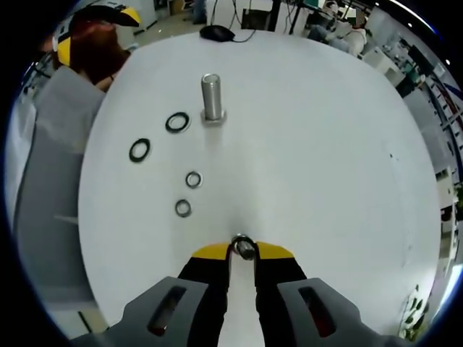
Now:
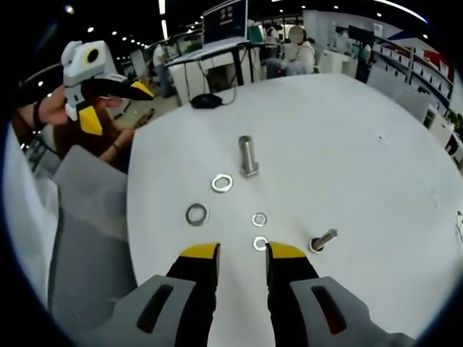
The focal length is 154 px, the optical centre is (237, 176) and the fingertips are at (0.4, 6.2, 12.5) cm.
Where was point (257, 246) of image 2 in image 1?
[179, 209]
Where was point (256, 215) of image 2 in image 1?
[191, 174]
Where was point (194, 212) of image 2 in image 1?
[139, 148]
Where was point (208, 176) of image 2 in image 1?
[169, 110]
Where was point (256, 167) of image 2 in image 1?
[221, 116]
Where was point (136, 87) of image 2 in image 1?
[126, 13]
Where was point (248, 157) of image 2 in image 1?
[211, 102]
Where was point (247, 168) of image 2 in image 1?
[208, 114]
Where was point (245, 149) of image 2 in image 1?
[208, 90]
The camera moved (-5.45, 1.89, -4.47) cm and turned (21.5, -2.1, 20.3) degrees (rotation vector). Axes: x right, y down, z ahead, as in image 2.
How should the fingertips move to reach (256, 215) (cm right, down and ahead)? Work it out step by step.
Match in image 1: (191, 174)
Lens distortion: small
Without the rotation = (191, 174) rotated by (-21.5, 2.1, -20.3) degrees = (206, 250)
Parallax in x = 206 - 256 = -50 px
Pixels from centre = 206 - 237 = -31 px
Depth = (focal length * move right - pixels from centre * move ahead) / parallax = (154 * (-5.45) - (-31) * (-4.47)) / (-50) = (-839.3 - 138.57) / (-50) = -977.87 / (-50) = 19.6 cm
Right of the camera ~ 2.5 cm
Down from the camera ~ 5.1 cm
From the fingertips = (right, down, depth) - fingertips = (2.5, 5.1, 19.6) - (0.4, 6.2, 12.5) = (2.1, -1.1, 7.1) cm
Between the fingers? no
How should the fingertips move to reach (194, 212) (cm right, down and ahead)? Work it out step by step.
Match in image 1: (139, 148)
Lens distortion: too large to triangulate
Estimated depth ~ 21.4 cm
Right of the camera ~ -6.2 cm
Down from the camera ~ 5.4 cm
From the fingertips = (right, down, depth) - fingertips = (-6.2, 5.4, 21.4) - (0.4, 6.2, 12.5) = (-6.6, -0.8, 8.9) cm
Between the fingers? no
